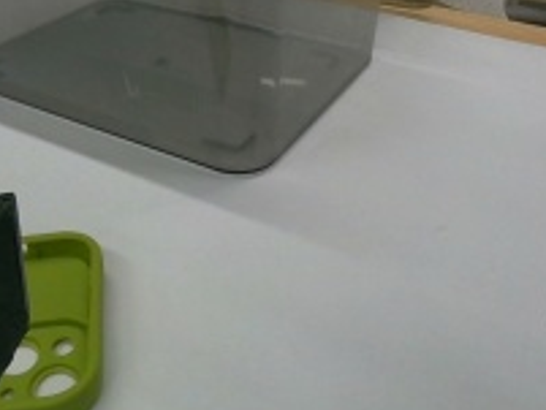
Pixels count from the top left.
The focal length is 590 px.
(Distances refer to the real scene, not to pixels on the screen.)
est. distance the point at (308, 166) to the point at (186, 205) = 6.3 centimeters
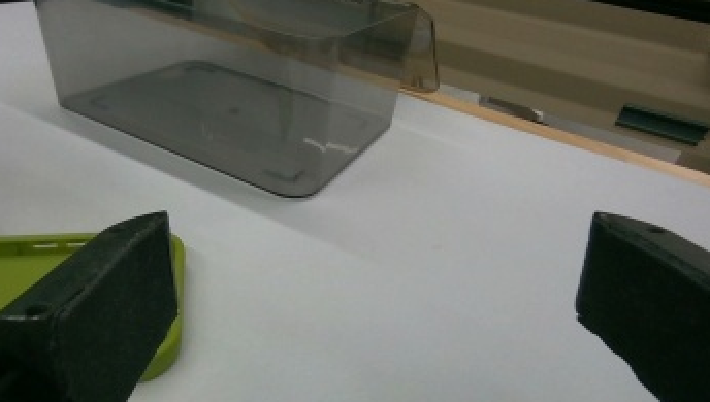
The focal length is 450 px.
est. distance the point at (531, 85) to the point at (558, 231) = 120.6 centimeters
